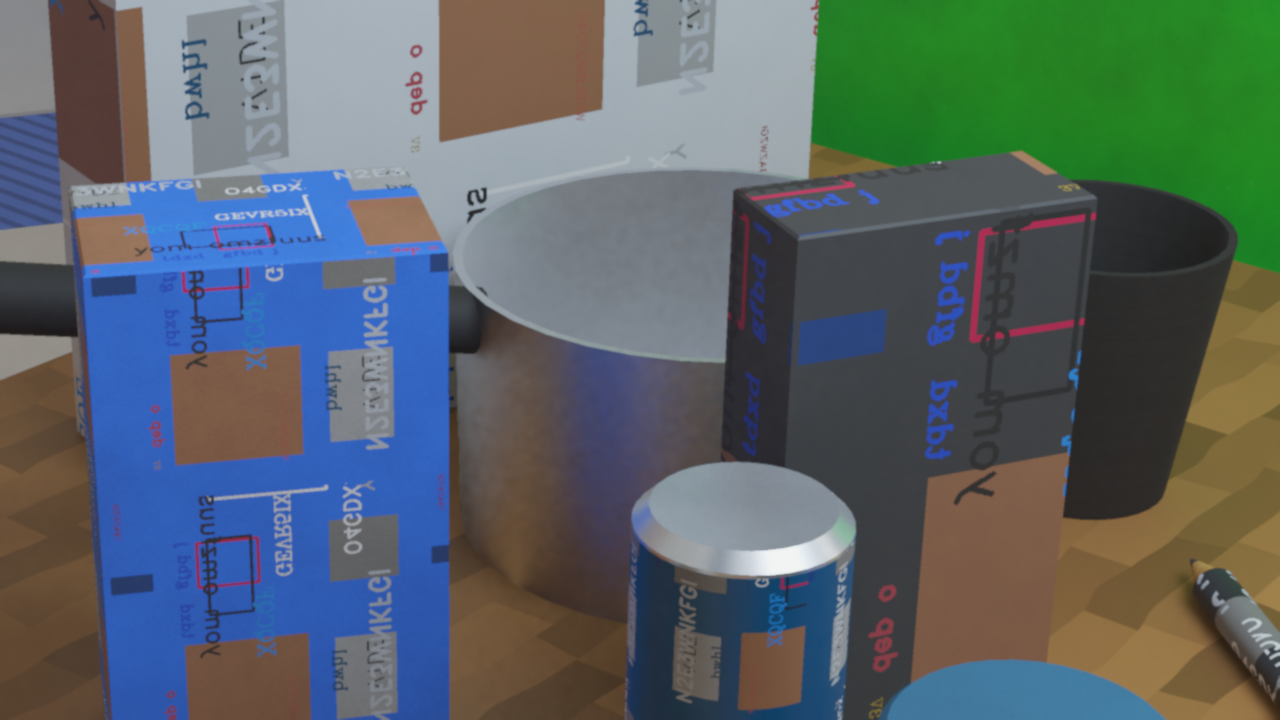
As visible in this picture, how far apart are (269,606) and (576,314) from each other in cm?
26.7

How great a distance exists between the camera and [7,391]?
95.7cm

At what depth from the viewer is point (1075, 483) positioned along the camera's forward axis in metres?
0.881

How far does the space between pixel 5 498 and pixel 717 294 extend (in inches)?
10.38

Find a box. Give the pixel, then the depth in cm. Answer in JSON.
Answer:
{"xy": [266, 445], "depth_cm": 66.7}

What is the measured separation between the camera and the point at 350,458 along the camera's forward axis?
0.675 metres

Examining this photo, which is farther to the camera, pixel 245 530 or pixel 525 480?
pixel 525 480

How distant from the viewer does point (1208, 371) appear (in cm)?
100.5

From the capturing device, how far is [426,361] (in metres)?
0.669

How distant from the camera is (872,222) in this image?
0.638 metres

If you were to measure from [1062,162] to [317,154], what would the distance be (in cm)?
45.8

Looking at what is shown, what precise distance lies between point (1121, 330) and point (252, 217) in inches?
12.39

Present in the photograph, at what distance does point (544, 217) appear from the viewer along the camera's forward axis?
90.4 cm

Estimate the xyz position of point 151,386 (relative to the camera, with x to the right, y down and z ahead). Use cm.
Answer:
(-12.4, 0.7, 65.2)

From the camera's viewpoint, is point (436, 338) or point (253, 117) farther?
point (253, 117)

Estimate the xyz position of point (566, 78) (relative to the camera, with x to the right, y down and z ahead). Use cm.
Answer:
(-2.7, -10.2, 93.1)

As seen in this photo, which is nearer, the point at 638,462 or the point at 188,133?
the point at 638,462

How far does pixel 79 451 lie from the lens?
91.4cm
